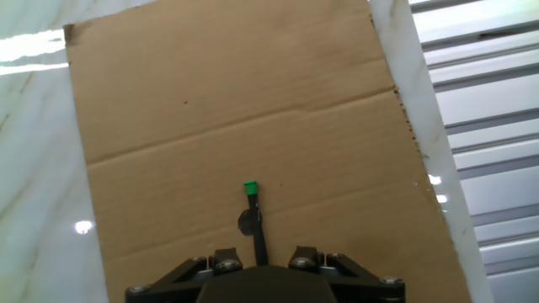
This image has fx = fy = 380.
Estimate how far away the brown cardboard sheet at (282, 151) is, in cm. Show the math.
Actual size ≈ 29.9 cm
Edge pixels: (84, 151), (418, 151)
Size in pixels = 418 - 84 = 334 px
Distance = focal length * actual size / size in pixels = 380 * 29.9 / 334 = 34.0 cm
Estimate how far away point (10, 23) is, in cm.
38.8
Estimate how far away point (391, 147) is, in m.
0.330
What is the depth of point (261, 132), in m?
0.340
